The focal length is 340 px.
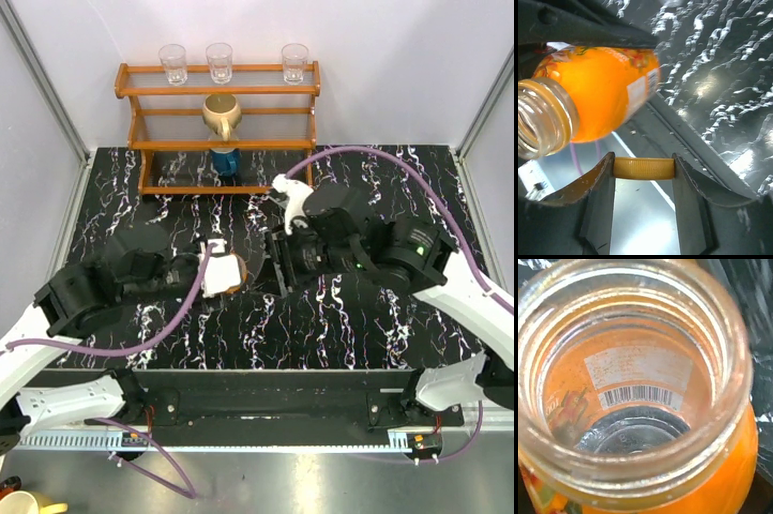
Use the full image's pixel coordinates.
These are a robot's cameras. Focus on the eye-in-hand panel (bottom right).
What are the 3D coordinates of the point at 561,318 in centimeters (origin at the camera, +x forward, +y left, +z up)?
(8.6, 2.2, 1.7)

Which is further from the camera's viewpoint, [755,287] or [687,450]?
[755,287]

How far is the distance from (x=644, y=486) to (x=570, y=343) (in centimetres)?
4.3

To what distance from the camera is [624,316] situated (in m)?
0.087

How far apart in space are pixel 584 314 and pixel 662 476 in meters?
0.045

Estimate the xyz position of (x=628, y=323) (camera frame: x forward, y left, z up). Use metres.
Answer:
(0.087, 0.005, 0.016)

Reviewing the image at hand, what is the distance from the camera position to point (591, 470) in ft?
0.218

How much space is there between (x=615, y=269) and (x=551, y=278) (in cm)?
1.6

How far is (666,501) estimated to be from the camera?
7.2 centimetres

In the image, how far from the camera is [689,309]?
3.32 inches

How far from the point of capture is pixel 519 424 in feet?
0.233

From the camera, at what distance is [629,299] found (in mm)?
86

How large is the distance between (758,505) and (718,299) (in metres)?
0.055

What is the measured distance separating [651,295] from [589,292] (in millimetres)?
16

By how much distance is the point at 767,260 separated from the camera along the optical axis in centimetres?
8.7

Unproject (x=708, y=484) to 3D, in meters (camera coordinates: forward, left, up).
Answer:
(0.076, -0.014, -0.022)

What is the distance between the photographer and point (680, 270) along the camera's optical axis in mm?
85

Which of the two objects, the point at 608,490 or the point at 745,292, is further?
the point at 745,292

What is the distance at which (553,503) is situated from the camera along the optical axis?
3.00 inches

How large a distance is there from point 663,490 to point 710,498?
0.049 feet

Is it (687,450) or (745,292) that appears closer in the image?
(687,450)
